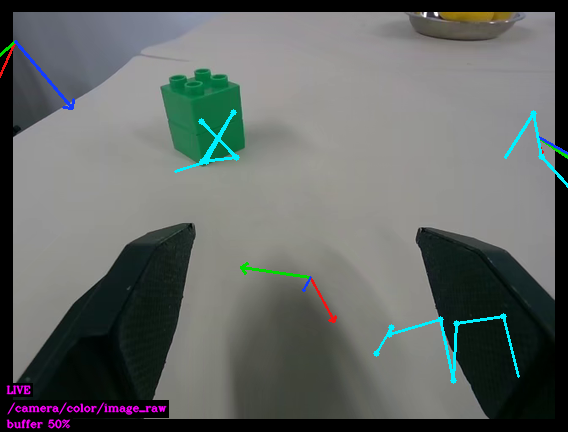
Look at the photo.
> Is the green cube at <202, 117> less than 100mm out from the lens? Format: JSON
{"estimate": false}
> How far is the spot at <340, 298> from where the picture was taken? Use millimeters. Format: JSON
{"estimate_mm": 132}
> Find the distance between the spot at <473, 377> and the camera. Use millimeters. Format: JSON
{"estimate_mm": 73}
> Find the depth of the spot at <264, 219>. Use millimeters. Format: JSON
{"estimate_mm": 170}
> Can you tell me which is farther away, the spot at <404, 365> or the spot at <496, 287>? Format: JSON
{"estimate": "spot at <404, 365>"}
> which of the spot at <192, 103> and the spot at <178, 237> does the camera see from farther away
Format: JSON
{"estimate": "spot at <192, 103>"}
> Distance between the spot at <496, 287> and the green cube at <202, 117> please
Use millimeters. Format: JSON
{"estimate_mm": 177}
